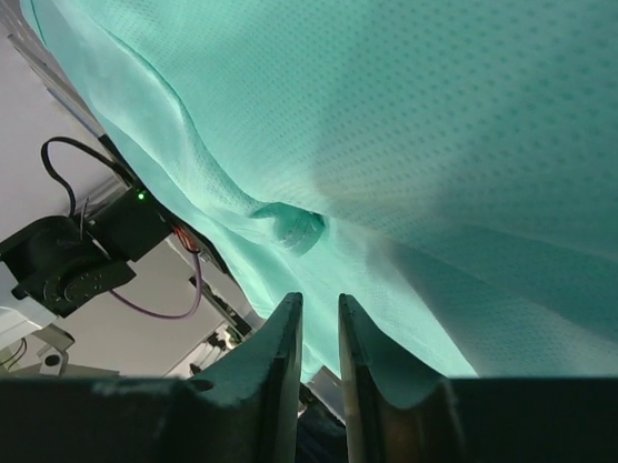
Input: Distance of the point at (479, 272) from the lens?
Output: 8.2 cm
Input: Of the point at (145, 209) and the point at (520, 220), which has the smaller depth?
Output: The point at (520, 220)
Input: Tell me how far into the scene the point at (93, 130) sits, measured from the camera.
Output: 54.0 cm
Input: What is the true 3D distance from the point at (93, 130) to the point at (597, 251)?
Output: 58.1 cm
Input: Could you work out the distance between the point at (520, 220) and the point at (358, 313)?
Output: 6.1 cm
